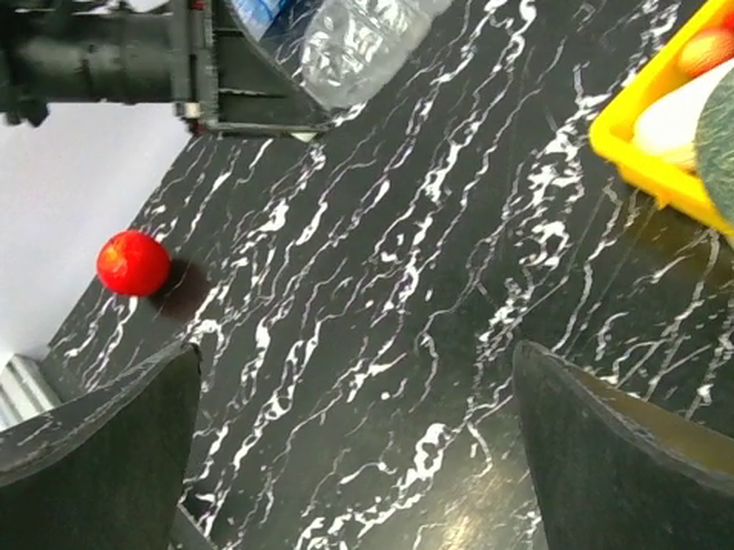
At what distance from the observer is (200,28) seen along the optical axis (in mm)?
381

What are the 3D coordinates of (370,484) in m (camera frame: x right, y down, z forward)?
(0.003, 0.168, 0.481)

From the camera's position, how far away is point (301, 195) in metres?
0.662

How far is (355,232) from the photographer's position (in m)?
0.602

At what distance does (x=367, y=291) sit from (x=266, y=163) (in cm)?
24.3

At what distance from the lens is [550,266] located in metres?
0.485

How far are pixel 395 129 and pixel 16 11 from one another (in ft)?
1.192

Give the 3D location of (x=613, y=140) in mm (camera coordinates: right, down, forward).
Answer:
(175, -96, 428)

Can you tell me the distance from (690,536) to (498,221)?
470 mm

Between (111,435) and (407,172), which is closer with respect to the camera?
(111,435)

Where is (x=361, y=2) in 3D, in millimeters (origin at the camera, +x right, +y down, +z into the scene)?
(-3, -175, 386)

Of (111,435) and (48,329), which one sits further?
(48,329)

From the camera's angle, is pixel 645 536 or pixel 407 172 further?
pixel 407 172

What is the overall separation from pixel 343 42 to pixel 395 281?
228mm

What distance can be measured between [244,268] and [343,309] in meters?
0.147

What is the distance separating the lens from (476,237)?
530 mm

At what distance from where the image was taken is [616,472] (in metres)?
0.090

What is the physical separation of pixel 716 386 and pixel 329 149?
444mm

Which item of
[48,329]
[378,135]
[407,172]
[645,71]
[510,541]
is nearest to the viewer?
[510,541]

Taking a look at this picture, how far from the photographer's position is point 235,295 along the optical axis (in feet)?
2.126

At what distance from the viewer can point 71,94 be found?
391 millimetres

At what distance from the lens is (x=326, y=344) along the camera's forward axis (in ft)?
1.839

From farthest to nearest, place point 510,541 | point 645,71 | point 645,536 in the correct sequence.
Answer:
1. point 645,71
2. point 510,541
3. point 645,536
